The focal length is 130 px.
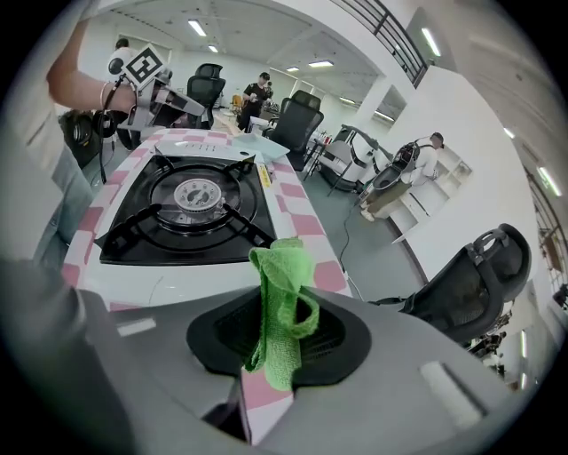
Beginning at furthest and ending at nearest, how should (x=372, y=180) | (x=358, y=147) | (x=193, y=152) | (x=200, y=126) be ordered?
(x=372, y=180) > (x=358, y=147) > (x=200, y=126) > (x=193, y=152)

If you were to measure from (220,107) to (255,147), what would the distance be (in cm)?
619.5

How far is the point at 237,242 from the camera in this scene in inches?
5.92

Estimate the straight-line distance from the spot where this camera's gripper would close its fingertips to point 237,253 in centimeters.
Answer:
5.9

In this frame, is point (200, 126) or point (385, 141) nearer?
point (200, 126)

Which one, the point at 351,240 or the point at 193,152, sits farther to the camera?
the point at 351,240

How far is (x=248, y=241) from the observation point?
6.12 inches

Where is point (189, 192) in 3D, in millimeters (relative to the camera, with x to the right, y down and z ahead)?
(-140, -45, 174)

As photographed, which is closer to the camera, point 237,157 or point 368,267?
point 237,157

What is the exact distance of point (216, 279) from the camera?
118 mm

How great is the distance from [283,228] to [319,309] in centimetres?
13.2

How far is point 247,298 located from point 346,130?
2.68 metres

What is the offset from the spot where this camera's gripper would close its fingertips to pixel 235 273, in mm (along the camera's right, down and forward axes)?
(-42, 0, 22)

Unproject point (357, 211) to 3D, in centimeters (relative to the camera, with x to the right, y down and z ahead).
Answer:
(127.4, -17.9, 212.7)

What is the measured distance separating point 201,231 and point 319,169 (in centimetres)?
270.5

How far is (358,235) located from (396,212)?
1546 millimetres

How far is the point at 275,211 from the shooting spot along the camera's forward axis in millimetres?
207

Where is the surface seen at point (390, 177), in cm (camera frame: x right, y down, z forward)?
(159.4, -66.6, 160.8)

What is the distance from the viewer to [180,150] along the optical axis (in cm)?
21.3

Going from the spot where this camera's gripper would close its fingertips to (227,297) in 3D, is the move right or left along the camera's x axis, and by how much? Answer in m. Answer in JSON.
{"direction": "left", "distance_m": 0.027}

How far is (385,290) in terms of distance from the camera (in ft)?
4.23

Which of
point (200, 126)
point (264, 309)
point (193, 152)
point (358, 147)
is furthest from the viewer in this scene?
point (358, 147)

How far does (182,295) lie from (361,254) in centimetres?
181.6

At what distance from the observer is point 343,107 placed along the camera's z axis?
421.2 cm

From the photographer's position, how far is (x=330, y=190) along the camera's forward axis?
2.22 m

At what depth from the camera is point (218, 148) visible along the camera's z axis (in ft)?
0.86

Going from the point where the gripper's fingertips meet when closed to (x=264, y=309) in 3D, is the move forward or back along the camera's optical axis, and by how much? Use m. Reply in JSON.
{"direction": "back", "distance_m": 0.026}
